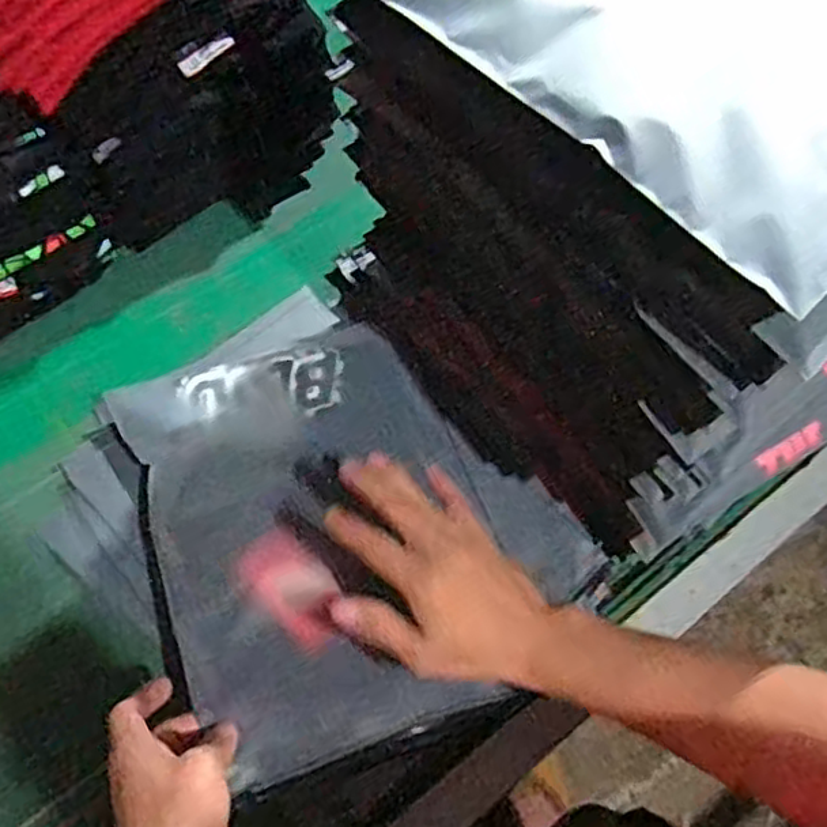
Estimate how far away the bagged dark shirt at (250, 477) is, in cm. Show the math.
Edge pixels: (281, 302), (494, 703)
True size ≈ 34.4 cm
Size in pixels = √((494 - 281)² + (703 - 302)²) = 454 px
Focal length ≈ 830 px
Depth = focal length · true size / size in pixels = 830 · 34.4 / 454 = 62.9 cm
